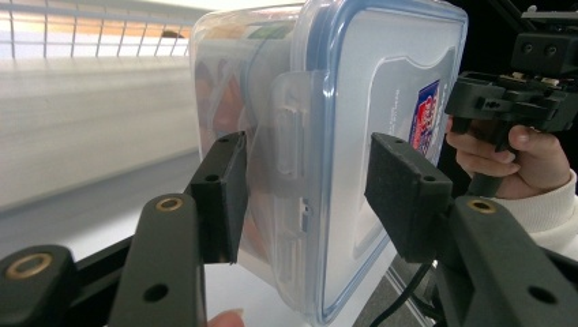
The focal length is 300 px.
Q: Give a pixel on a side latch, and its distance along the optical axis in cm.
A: (292, 128), 10 cm
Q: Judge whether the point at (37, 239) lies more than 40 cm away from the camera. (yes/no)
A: no
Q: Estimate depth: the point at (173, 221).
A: roughly 7 cm
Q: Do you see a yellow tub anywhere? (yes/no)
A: no
